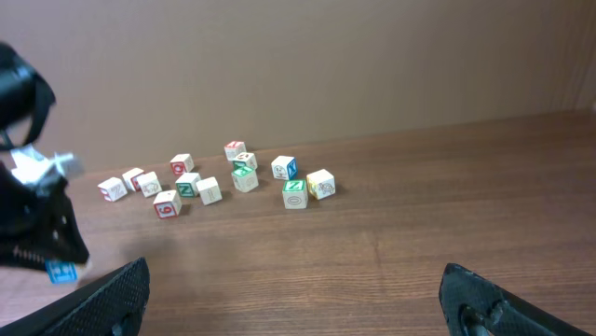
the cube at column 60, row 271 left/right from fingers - Left 26.6 centimeters.
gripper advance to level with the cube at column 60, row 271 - 18.4 centimeters.
